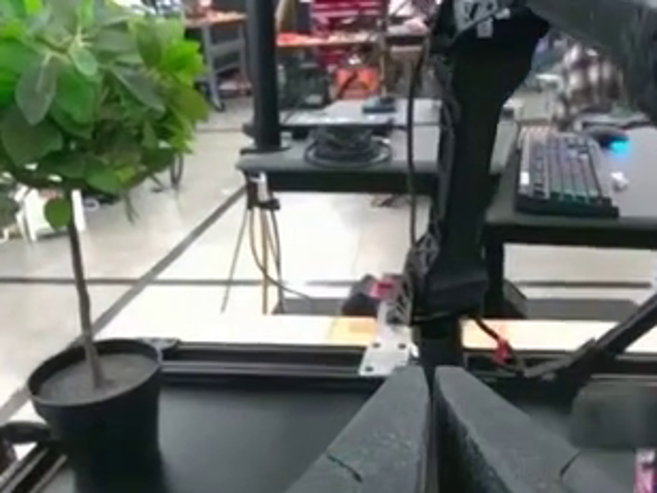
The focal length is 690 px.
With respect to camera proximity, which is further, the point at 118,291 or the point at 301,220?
the point at 301,220

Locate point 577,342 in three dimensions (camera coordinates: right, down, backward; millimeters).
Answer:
(291, 112, -787)

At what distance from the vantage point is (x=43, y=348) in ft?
8.822

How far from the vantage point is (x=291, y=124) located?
4.313 feet

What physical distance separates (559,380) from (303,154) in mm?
665

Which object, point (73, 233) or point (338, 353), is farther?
point (338, 353)

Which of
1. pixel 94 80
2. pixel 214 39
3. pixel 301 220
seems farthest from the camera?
pixel 214 39

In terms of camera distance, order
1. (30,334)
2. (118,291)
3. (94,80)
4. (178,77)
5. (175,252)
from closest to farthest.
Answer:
(94,80)
(178,77)
(30,334)
(118,291)
(175,252)

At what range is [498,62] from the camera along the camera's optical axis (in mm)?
546

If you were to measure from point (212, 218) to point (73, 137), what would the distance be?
139.75 inches

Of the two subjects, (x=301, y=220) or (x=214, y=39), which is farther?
(x=214, y=39)

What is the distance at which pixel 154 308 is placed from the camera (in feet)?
9.822

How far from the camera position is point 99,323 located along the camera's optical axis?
2.891 metres

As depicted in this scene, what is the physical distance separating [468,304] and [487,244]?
406 mm

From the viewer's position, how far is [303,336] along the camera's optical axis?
2.828ft

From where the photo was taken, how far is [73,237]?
58.6cm

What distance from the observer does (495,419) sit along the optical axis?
8.3 centimetres

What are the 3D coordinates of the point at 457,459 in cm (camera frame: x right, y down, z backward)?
(1.6, 2.6, -8.3)

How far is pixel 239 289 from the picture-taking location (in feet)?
10.267

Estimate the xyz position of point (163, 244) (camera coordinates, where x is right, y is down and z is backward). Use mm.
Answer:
(-863, -8, -3695)

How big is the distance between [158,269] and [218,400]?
107.90 inches

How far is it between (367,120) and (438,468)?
123.8 centimetres

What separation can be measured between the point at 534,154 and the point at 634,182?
0.191 metres
